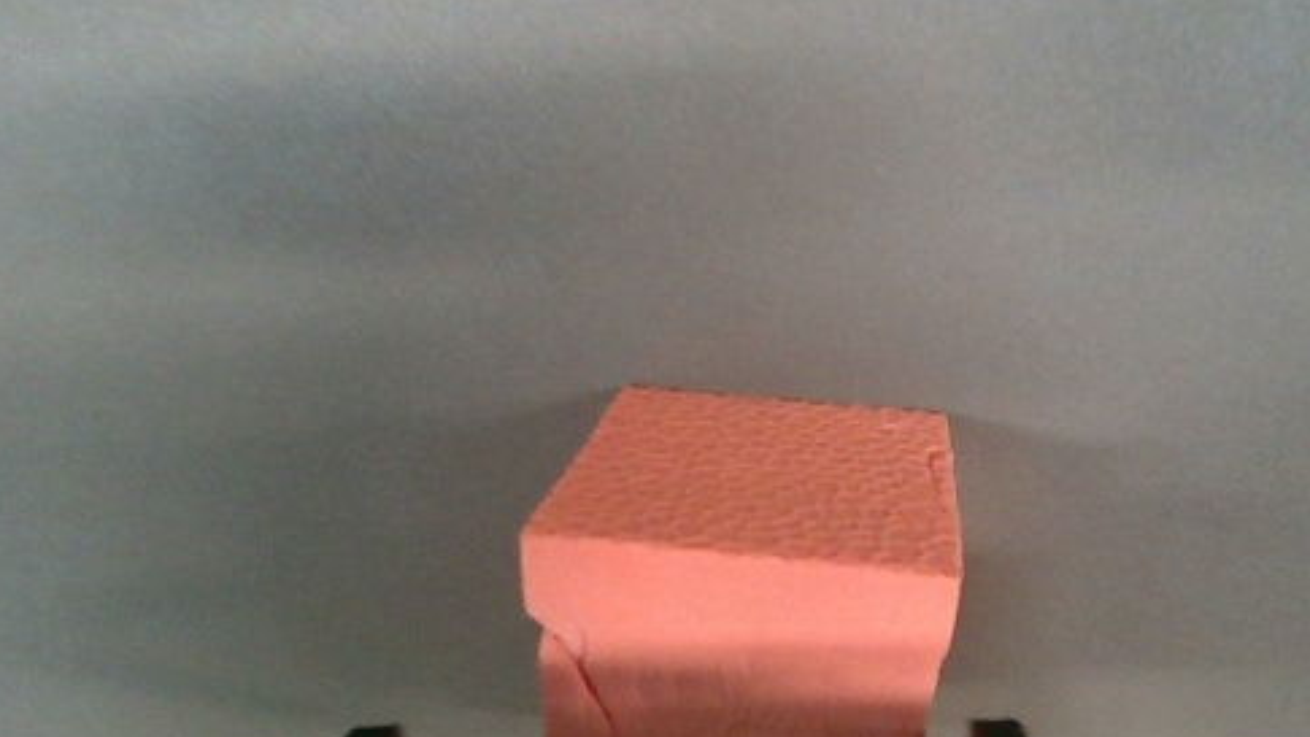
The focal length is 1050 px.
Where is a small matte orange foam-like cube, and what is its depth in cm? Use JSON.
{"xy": [741, 562], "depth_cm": 13.8}
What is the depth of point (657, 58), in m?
0.17
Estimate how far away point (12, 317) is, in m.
0.21
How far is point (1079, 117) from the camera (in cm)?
16.9
